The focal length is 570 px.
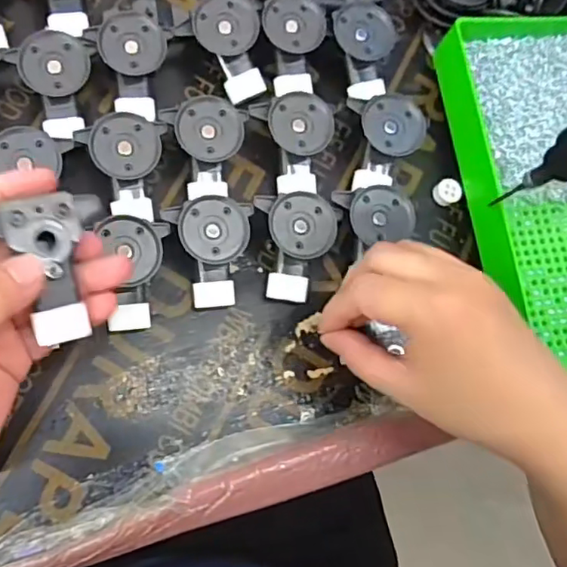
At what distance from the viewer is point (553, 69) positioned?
1.526ft

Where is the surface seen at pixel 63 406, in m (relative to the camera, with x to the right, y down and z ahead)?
(-0.134, 0.075, 0.318)

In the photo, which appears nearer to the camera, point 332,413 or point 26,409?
point 26,409

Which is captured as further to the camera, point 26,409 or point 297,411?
point 297,411

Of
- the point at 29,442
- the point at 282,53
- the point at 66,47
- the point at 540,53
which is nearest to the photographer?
the point at 29,442

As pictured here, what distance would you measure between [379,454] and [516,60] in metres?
0.301

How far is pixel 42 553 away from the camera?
11.55 inches

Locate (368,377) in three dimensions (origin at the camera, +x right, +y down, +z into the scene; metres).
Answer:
(0.042, 0.053, 0.321)

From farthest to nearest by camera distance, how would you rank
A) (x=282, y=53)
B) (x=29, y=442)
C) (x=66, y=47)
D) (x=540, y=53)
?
(x=540, y=53)
(x=282, y=53)
(x=66, y=47)
(x=29, y=442)

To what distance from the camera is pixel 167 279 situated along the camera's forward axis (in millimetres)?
357

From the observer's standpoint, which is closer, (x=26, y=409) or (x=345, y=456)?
(x=26, y=409)

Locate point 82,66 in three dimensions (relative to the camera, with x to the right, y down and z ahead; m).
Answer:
(-0.129, -0.135, 0.348)

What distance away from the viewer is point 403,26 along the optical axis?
0.466m

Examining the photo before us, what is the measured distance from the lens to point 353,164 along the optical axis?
1.365ft

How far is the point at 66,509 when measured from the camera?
0.997 feet

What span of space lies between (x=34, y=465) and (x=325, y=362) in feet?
0.637

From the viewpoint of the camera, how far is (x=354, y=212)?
383 millimetres

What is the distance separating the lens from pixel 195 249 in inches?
13.55

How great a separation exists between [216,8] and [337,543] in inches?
16.59

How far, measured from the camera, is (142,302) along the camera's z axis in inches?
13.37

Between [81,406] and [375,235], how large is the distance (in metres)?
0.215

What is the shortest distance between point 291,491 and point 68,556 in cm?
13.8

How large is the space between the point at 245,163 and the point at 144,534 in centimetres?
24.8
